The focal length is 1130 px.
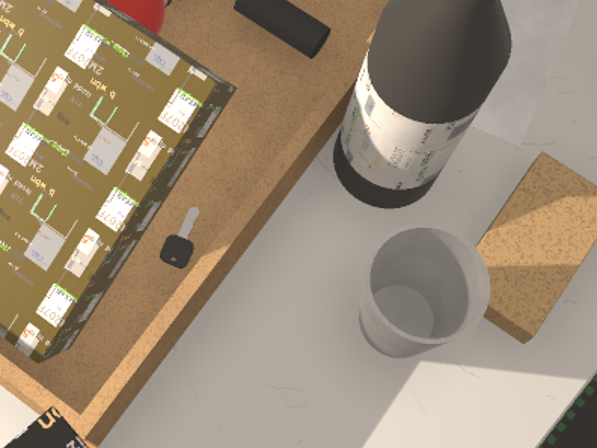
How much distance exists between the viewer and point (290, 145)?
2.423 feet

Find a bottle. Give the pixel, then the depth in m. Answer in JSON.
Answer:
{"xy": [431, 64], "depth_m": 0.622}

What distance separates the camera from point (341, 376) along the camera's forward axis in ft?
2.529

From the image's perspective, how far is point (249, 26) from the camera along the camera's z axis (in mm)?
844

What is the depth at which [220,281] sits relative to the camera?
0.775 meters

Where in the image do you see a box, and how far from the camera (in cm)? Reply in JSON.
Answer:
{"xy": [540, 243], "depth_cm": 78.9}

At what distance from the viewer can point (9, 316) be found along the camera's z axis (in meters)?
0.694

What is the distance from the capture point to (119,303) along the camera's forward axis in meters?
0.766

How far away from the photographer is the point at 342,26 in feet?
2.796

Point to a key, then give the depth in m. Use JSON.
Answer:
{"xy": [180, 243], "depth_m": 0.781}

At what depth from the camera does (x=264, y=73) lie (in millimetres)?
833
